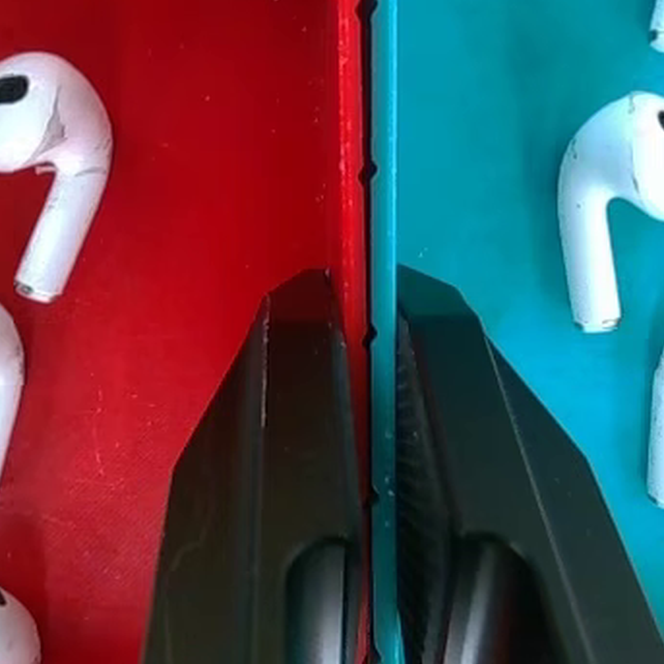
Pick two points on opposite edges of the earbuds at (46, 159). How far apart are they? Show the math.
Physical size ≈ 3.2 cm
Endpoints: (9, 59), (81, 251)
Size in pixels = √((81 − 9)² + (251 − 59)²) = 205 px
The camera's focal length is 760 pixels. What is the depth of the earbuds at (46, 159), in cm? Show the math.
Distance = focal length × physical size / size in pixels = 760 × 3.2 / 205 = 11.9 cm
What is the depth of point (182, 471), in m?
0.066
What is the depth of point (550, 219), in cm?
13.1
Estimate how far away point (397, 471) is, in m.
0.075
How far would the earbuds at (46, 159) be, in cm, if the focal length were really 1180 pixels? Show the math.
Distance = focal length × physical size / size in pixels = 1180 × 3.2 / 205 = 18.4 cm
